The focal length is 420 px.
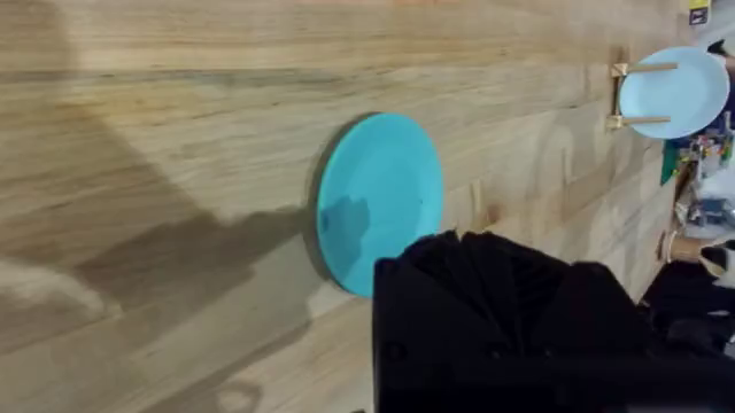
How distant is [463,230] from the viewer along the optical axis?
346 mm

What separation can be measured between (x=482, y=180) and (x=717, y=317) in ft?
6.293

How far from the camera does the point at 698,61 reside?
518 mm

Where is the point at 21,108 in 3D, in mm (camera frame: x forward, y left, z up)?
(137, 113, 34)

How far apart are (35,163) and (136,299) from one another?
0.205 ft

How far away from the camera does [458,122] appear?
0.320 m

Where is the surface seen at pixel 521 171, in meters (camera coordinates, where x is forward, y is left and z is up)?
(0.410, -0.155, 0.038)

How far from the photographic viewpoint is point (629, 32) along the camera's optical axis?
1.978 ft

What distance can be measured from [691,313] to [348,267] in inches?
80.65

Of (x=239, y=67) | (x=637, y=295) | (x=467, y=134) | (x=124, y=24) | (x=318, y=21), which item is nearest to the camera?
(x=124, y=24)

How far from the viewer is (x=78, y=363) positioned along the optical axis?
0.518 ft

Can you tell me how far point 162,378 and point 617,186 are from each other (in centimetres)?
69.5

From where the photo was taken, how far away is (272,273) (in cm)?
21.6

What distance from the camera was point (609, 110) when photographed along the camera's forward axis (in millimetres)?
581

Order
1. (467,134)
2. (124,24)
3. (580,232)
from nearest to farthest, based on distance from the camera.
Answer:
(124,24), (467,134), (580,232)

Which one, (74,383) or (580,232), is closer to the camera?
(74,383)

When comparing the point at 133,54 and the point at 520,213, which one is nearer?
the point at 133,54

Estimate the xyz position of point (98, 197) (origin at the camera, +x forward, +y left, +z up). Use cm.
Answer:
(15.6, 9.9, 0.5)

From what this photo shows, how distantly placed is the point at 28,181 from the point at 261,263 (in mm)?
100

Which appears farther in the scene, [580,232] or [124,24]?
[580,232]

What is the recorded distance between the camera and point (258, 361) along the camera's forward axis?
217 mm

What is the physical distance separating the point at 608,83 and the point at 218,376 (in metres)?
0.592

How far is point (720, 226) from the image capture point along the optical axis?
2.206 m
